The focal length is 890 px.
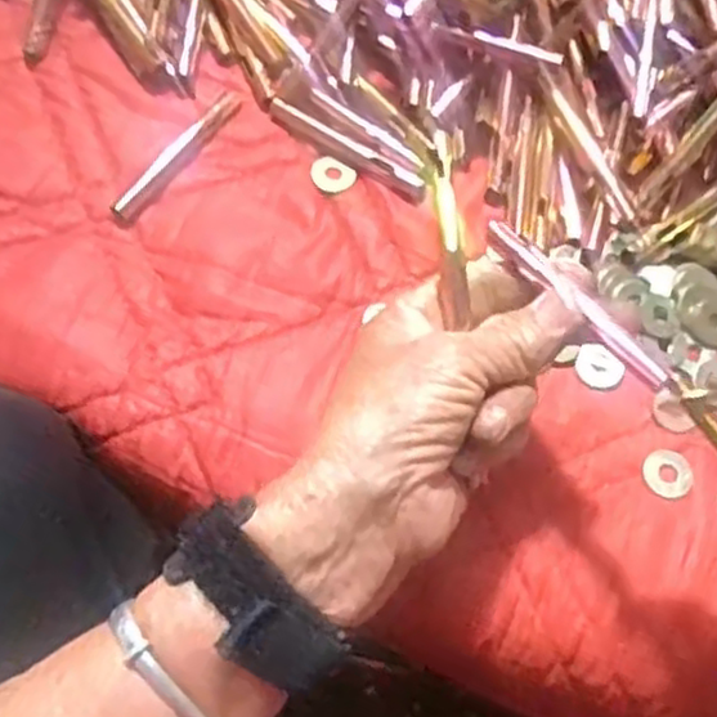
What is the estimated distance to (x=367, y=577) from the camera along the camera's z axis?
292mm

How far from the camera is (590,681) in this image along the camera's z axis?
366 millimetres

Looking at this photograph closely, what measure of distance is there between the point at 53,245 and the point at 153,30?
0.123 m

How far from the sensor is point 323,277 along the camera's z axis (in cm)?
41.9

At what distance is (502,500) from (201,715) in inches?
6.35

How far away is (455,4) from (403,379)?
220 millimetres

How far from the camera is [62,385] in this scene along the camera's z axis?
389 millimetres

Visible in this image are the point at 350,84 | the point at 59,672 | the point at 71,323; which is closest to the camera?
the point at 59,672

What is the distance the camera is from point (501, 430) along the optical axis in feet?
1.010

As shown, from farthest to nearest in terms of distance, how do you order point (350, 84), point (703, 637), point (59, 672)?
point (350, 84) > point (703, 637) > point (59, 672)

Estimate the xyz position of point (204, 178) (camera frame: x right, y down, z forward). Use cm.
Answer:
(-7.6, -8.8, 44.0)

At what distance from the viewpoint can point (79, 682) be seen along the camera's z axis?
0.906ft

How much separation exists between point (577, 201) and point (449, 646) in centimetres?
21.7

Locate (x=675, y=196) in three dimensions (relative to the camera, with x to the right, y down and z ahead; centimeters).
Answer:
(15.9, -8.2, 44.3)

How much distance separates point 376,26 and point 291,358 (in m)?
0.188

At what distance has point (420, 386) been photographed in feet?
0.965

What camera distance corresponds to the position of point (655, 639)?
360mm

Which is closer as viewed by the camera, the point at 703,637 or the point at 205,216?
the point at 703,637

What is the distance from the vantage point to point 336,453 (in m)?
0.287

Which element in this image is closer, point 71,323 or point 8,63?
point 71,323

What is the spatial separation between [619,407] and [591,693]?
123 mm

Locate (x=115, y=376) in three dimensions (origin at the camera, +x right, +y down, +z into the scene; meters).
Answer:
(-0.106, 0.008, 0.394)
